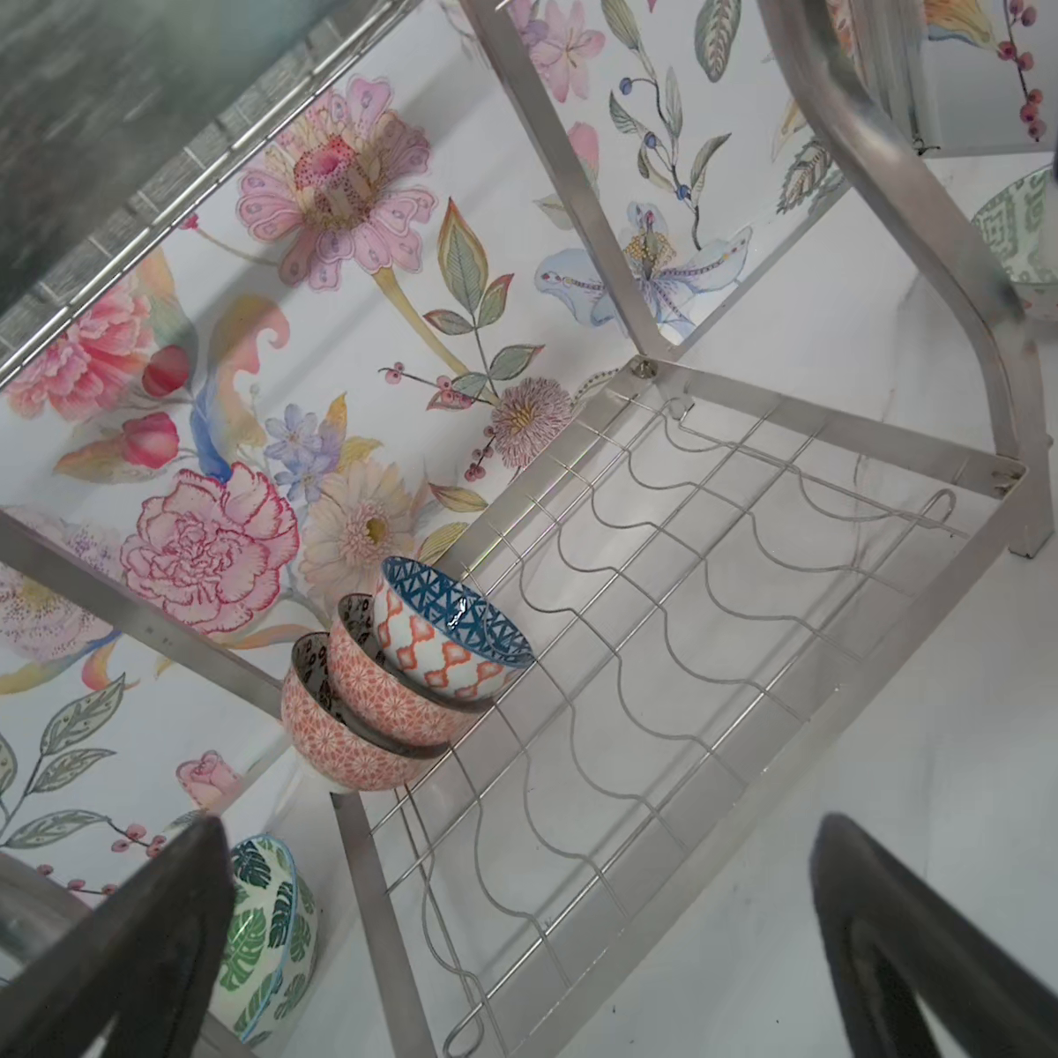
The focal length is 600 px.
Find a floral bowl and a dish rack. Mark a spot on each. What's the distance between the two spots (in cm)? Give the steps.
Floral bowl: at (351, 755), depth ≈ 33.2 cm
Dish rack: at (721, 589), depth ≈ 38.2 cm
Gap in the image plane ≈ 23.7 cm
Depth gap = 38.2 − 33.2 = 5.0 cm
Total distance = √(gap in the image plane² + depth gap²) = √(23.7² + 5.0²) = 24.2 cm
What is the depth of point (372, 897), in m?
0.326
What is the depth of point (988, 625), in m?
0.289
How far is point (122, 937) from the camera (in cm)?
7.1
